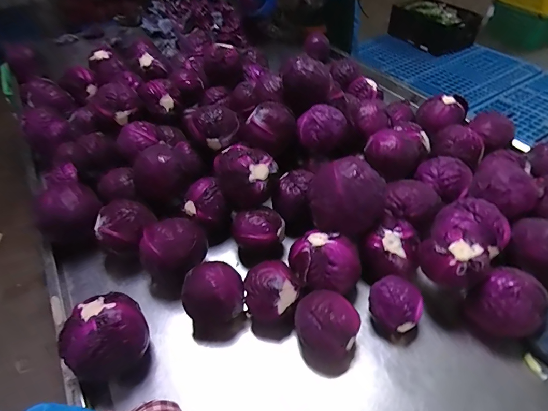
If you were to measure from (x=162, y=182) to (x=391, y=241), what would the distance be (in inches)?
18.36

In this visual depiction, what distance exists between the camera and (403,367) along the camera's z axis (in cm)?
57.5

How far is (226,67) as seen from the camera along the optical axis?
1.047 meters

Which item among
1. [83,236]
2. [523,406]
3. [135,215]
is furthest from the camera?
[83,236]

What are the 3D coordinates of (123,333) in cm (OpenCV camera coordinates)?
(-21.9, 18.6, 50.8)

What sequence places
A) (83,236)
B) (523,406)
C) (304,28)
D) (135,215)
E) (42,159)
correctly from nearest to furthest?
(523,406), (135,215), (83,236), (42,159), (304,28)

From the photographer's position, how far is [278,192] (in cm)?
71.6

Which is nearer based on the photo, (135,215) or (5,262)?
(135,215)

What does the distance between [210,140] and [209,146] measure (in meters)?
0.015

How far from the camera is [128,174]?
75.7cm

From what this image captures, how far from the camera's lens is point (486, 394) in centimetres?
54.1

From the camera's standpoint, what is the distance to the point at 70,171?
0.782 m

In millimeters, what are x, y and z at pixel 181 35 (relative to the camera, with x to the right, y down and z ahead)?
(-425, -777, 1600)

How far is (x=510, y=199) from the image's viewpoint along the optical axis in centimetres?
66.8

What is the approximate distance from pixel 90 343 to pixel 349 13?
4.785 feet

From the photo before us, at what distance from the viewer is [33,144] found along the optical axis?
0.973 m

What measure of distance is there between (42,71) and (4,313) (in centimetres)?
104.1

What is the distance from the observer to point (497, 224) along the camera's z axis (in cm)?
61.7

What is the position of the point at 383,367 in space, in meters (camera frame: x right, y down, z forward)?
(0.179, 0.265, 0.573)

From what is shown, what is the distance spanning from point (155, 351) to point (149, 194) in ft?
1.055

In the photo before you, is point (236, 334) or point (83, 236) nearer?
point (236, 334)

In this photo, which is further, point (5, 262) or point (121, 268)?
point (5, 262)

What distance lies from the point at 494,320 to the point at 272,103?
591 mm
